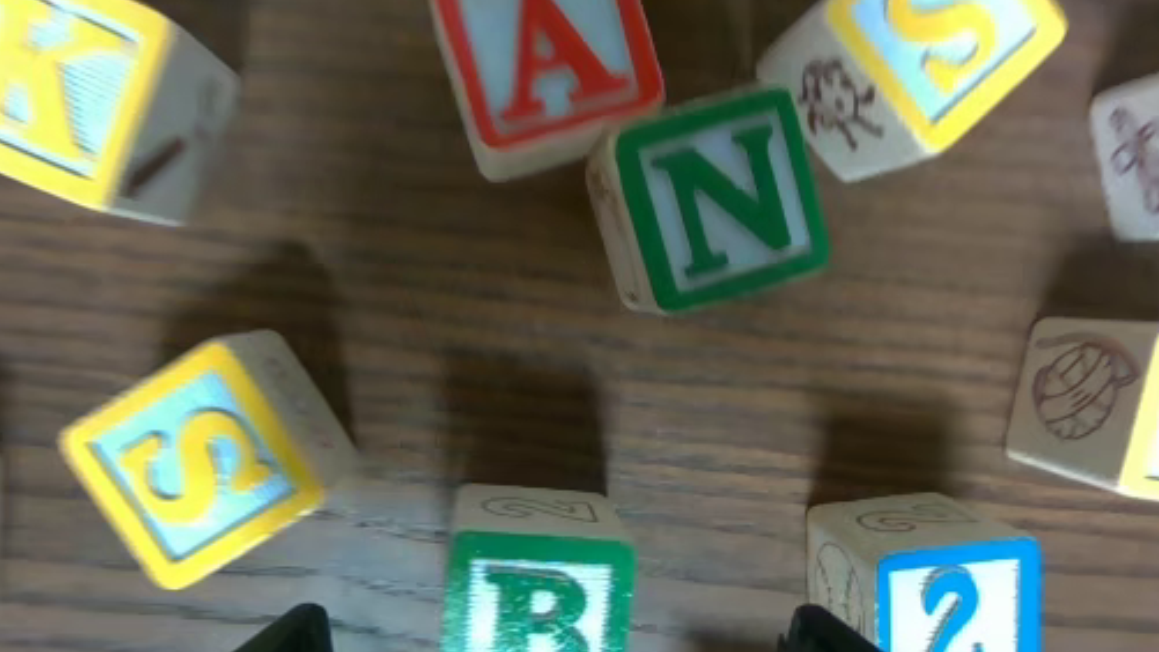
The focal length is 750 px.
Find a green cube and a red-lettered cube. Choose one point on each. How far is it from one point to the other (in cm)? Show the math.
Green cube: at (702, 190), depth ≈ 11.5 cm
Red-lettered cube: at (542, 26), depth ≈ 11.1 cm
Difference across the image ≈ 3.4 cm
Depth difference = 11.5 - 11.1 = 0.4 cm
Distance = sqrt(difference across the image^2 + depth difference^2) = sqrt(3.4^2 + 0.4^2) = 3.4 cm
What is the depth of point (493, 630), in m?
0.12
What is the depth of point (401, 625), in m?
0.15
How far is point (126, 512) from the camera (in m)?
0.11
